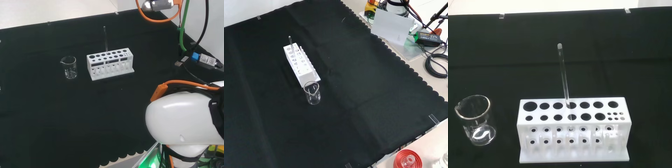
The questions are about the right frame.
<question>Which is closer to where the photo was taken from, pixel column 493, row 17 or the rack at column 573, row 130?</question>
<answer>the rack at column 573, row 130</answer>
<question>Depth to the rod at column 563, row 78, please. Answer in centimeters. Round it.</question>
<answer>approx. 50 cm</answer>
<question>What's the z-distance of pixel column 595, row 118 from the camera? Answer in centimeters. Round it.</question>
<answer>approx. 53 cm</answer>
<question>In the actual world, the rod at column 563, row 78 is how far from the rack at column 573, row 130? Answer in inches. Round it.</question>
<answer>approx. 4 in</answer>
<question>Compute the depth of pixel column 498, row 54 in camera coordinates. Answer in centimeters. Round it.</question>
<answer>approx. 84 cm</answer>
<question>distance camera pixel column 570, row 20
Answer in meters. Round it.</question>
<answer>approx. 1.00 m</answer>
